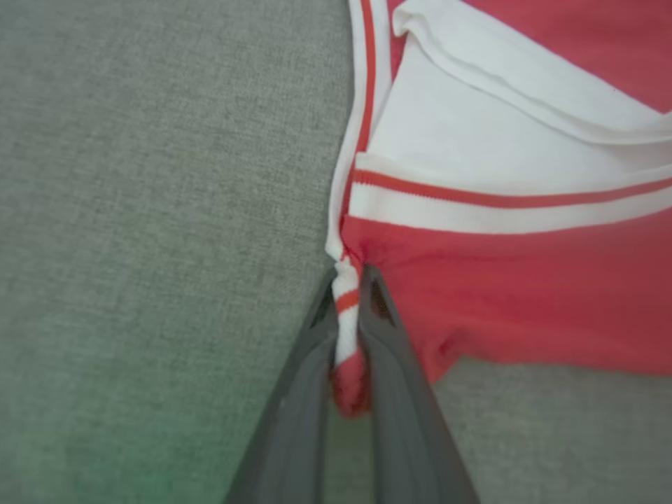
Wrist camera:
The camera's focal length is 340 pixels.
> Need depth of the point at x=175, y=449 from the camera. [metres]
0.083 m
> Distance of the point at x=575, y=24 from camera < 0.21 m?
Yes
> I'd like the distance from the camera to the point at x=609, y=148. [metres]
0.123 m
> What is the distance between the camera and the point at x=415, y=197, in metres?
0.107 m
